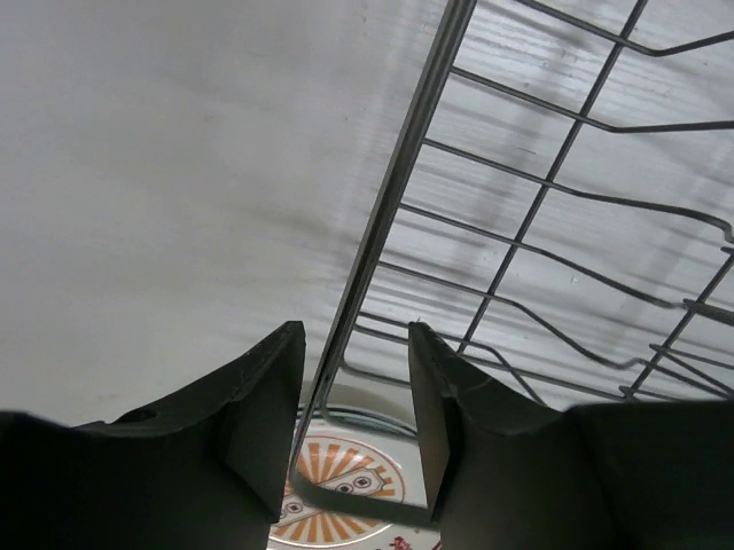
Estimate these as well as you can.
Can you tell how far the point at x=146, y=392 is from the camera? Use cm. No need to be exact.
About 28 cm.
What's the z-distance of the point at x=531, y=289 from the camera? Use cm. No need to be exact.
About 25 cm from the camera.
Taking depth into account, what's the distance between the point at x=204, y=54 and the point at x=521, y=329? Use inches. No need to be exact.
Just about 9 in.
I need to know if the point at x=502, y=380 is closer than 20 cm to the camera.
Nope.
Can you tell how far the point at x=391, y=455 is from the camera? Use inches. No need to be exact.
Roughly 13 in.
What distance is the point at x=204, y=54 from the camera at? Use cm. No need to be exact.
The depth is 19 cm.
